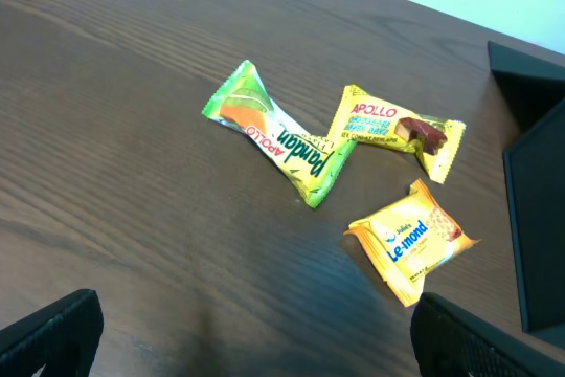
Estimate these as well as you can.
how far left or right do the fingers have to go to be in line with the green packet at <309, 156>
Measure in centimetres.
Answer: 3.8 cm to the right
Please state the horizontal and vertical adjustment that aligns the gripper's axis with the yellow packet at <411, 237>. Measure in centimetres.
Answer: 10.1 cm to the right, 5.2 cm down
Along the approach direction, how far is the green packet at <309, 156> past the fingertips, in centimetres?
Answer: approx. 15.5 cm
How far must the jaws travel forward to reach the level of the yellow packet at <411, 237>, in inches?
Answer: approx. 4.4 in
